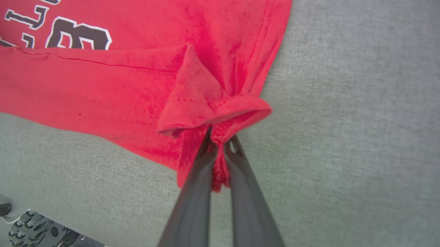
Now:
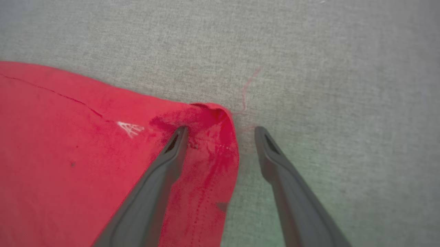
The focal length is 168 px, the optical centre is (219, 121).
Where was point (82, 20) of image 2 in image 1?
out of view
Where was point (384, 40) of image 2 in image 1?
out of view
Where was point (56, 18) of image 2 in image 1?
out of view
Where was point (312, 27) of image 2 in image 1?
out of view
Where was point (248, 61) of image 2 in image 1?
out of view
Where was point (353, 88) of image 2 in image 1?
out of view
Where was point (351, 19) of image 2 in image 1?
out of view
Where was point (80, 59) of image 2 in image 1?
out of view
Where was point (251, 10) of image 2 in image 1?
out of view
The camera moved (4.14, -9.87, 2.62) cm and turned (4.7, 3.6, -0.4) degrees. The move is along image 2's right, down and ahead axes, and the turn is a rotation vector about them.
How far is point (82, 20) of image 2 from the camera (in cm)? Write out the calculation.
Same point in image 1: out of view, so can't triangulate
Depth ≈ 14.2 cm
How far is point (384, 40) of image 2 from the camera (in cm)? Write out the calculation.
Same point in image 1: out of view, so can't triangulate
Depth ≈ 11.7 cm
